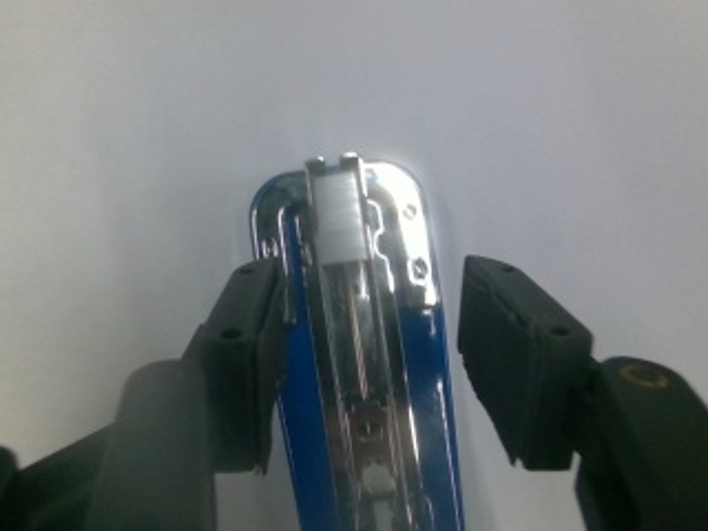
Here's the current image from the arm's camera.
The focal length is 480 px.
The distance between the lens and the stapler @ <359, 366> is 0.13 meters.
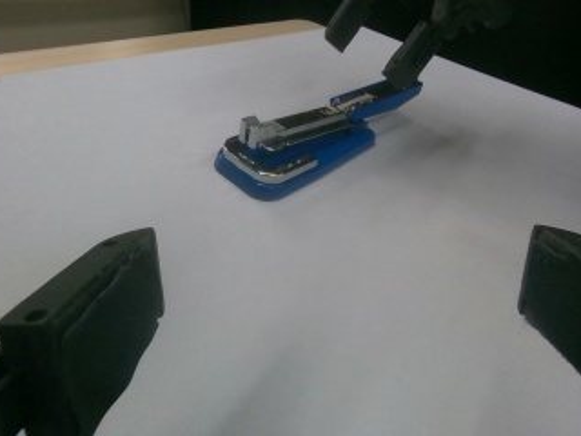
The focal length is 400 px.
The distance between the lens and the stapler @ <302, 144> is 0.27 meters.
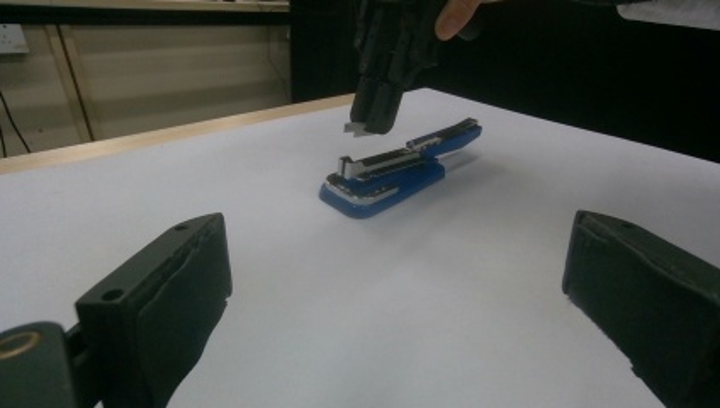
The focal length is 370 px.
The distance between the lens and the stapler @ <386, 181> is 0.33 meters.
